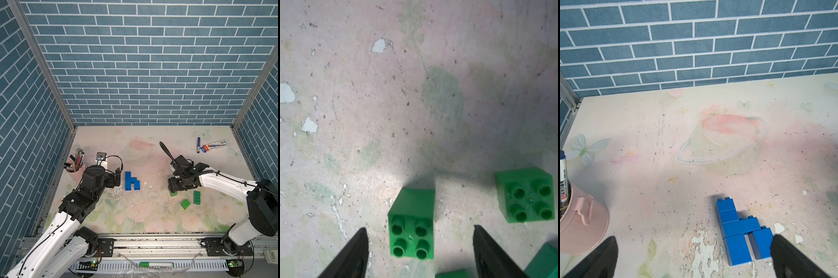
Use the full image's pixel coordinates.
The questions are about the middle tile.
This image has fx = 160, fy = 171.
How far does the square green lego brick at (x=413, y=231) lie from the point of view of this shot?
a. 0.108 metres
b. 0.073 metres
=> a
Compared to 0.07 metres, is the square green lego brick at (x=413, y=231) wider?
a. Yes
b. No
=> b
